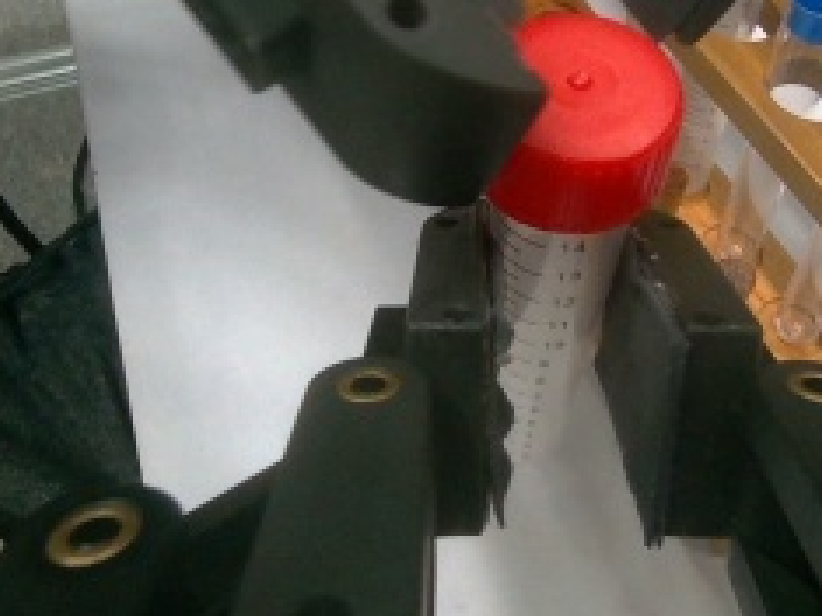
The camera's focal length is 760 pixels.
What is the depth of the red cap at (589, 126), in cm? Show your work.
Physical size: about 1.8 cm
Opposite edges: (570, 231), (610, 21)
Apparent size = sqrt((610 - 570)^2 + (231 - 21)^2) = 214 px
Distance = focal length * physical size / apparent size = 760 * 1.8 / 214 = 6.4 cm
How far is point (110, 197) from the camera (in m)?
0.268
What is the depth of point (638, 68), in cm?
6.1
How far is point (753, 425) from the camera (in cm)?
7.1
